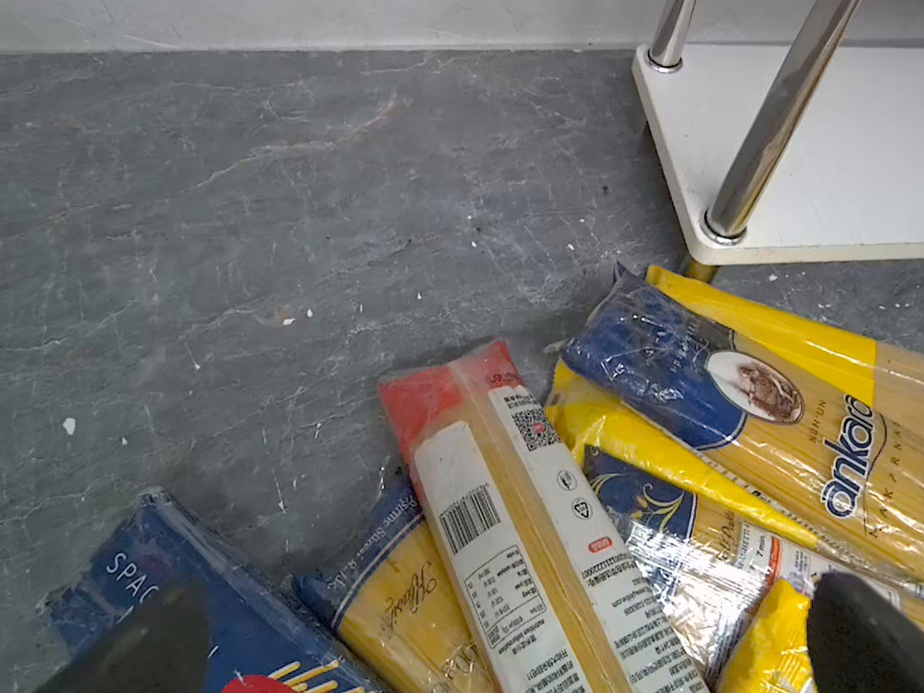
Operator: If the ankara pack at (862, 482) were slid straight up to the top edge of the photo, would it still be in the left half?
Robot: No
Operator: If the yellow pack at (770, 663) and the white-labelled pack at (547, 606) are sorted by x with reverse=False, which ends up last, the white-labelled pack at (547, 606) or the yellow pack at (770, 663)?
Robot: The yellow pack
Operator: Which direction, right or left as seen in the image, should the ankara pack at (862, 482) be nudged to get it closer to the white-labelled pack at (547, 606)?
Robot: Left
